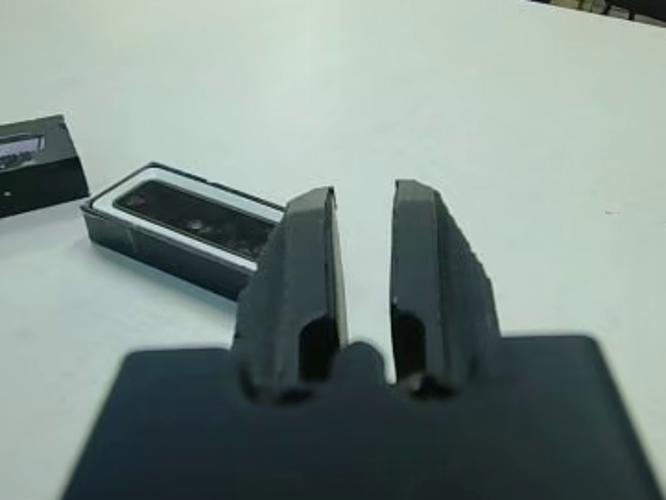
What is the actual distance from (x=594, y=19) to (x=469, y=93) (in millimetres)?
338

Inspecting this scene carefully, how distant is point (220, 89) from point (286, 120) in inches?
2.74

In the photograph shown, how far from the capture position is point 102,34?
50.0 centimetres

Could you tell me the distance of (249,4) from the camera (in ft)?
1.976

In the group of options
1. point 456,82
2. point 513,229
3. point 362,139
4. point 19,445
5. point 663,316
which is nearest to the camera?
point 19,445

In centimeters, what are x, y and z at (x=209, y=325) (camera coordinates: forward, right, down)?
(23.7, -5.2, 3.2)

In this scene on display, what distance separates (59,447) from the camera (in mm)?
194

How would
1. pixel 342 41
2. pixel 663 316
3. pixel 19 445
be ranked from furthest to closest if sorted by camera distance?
1. pixel 342 41
2. pixel 663 316
3. pixel 19 445

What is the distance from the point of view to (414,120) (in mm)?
394

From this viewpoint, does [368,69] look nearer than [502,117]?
No

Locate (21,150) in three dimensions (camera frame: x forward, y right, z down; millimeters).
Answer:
(295, -162, -52)

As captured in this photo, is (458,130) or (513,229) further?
(458,130)

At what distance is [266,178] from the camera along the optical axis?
32.3 centimetres

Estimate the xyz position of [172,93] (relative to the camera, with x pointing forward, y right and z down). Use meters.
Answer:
(0.410, -0.119, -0.117)

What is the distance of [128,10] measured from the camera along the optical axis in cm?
56.3

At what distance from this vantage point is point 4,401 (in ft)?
0.680

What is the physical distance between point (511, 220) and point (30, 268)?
0.793ft

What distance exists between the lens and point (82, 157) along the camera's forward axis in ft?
1.093

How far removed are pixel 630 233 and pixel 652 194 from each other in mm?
53

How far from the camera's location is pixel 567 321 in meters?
0.243

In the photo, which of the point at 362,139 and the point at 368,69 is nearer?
the point at 362,139

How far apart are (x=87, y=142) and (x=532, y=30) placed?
1.594ft

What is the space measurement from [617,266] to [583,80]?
0.907 ft
